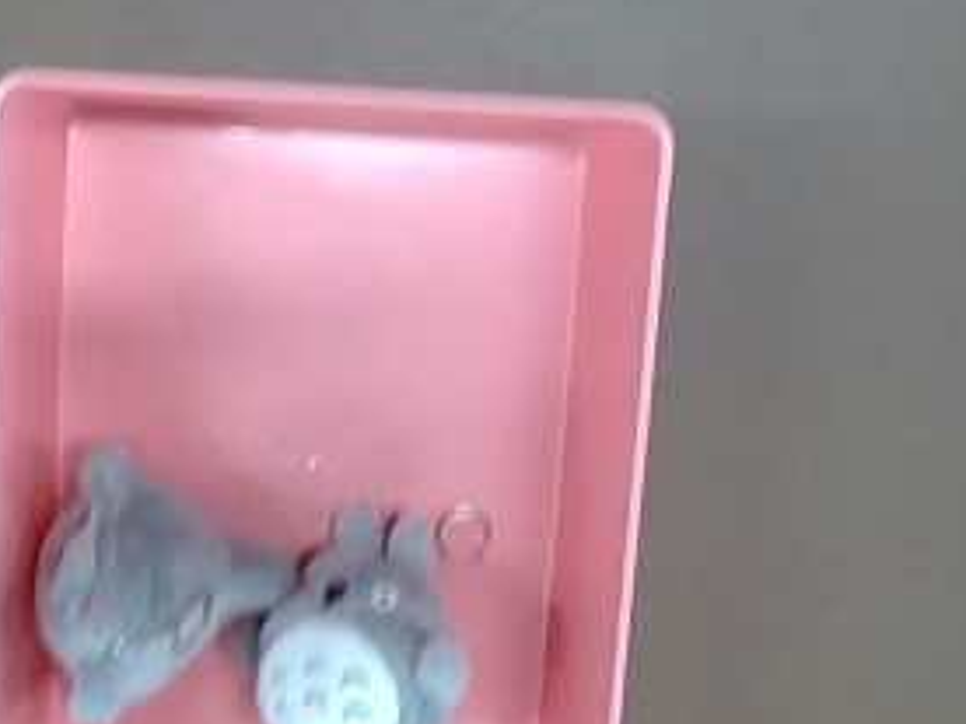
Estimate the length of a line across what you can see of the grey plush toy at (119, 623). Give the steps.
True size ≈ 8.7 cm
Edges: (70, 697), (195, 512)
Apparent size = sqrt((195 - 70)^2 + (697 - 512)^2) = 223 px
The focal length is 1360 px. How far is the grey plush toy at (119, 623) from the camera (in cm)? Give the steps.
Distance = focal length * true size / apparent size = 1360 * 8.7 / 223 = 53.1 cm
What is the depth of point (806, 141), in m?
0.573
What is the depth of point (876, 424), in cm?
59.1
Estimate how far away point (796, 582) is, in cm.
60.1
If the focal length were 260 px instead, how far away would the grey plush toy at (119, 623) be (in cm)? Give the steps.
Distance = focal length * true size / apparent size = 260 * 8.7 / 223 = 10.1 cm
